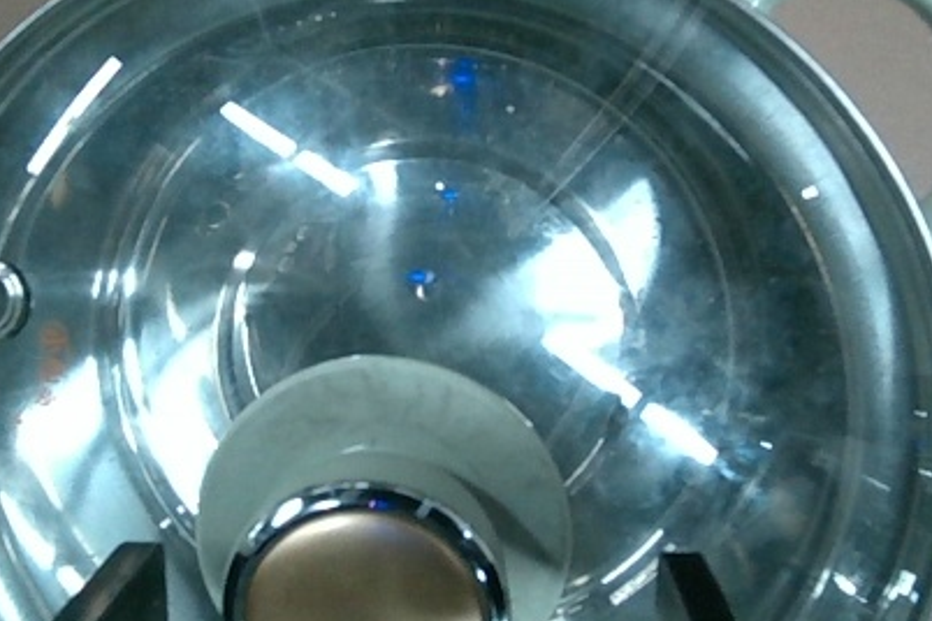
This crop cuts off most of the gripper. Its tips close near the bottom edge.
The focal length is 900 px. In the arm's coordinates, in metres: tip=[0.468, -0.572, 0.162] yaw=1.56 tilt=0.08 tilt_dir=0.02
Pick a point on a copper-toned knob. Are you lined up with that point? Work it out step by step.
Copper-toned knob: at (365, 598)
Where the gripper would land: (412, 604)
Gap right in the image ≈ -0.005 m
Gap up in the image ≈ 0.015 m
Image right, in the arm's axes = (cos(yaw), sin(yaw)) = (cos(1.56), sin(1.56)) = (0.011, 1.000)
Image up, in the arm's axes = (-sin(yaw), cos(yaw)) = (-1.000, 0.011)
Move = gap right * image right + gap up * image up = -0.005 * (0.011, 1.000) + 0.015 * (-1.000, 0.011) = (-0.015, -0.005) m
Goal = tip + move = (0.468, -0.572) + (-0.015, -0.005) = (0.453, -0.577) m
Length of the move = sqrt((-0.015)^2 + (-0.005)^2) = 0.016 m
Lined up (within 0.02 m)? 0.016 < 0.02, so yes
